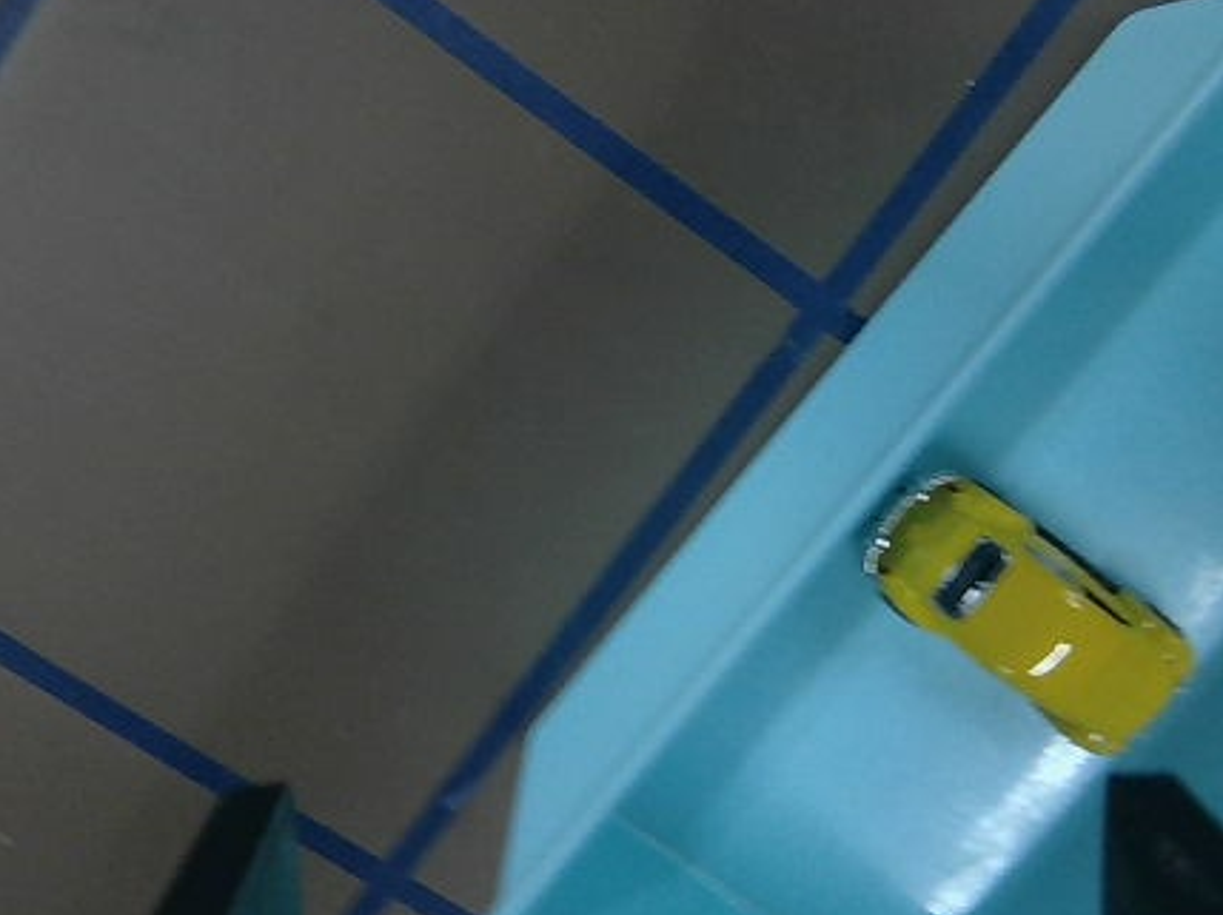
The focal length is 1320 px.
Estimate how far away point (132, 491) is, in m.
0.408
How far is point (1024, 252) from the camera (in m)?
0.323
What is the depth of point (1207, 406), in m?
0.405
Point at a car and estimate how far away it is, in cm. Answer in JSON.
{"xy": [970, 571], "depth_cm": 37.9}
